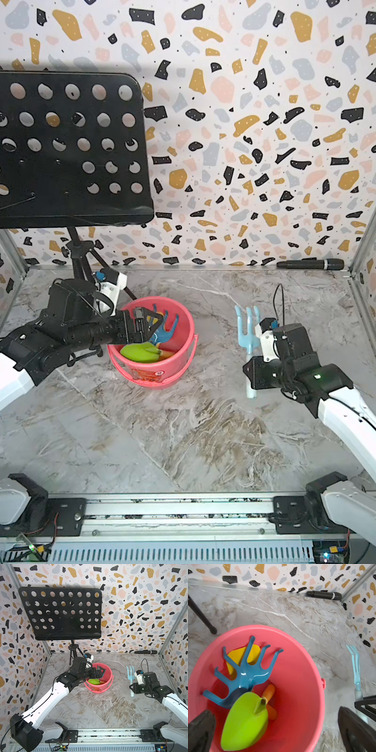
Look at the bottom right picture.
The distance from the fingertips to the orange handle at (x=268, y=692) is 0.229 metres.
The blue rake at (x=246, y=670) lies ahead of the gripper tips, along the gripper axis, by 0.145 metres.
For alignment with the green spade at (x=244, y=723), the direction of travel is left.
In the photo, the yellow shovel at (x=253, y=652) is found to the left of the gripper.
To point right at the green spade at (x=244, y=723), the image-frame shift for the gripper is down.
The lateral shift required before the jaws line up with the blue rake at (x=246, y=670) is 0.061 metres to the left.
The forward offset of the green spade at (x=244, y=723) from the gripper's fingertips along the tool axis is 0.060 metres.
Measured along the approach axis, the fingertips are short of the yellow shovel at (x=253, y=652) by 0.168 metres.
